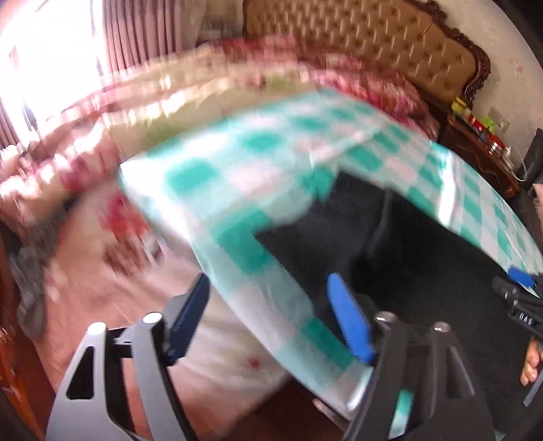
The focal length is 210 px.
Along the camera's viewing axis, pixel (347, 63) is 33 inches out.
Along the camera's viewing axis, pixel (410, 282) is 6 inches out.
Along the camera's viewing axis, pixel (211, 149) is 10 inches out.
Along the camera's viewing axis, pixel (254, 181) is 9 inches out.
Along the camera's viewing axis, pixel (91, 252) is 11 inches out.
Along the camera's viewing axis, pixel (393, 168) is 11 inches out.
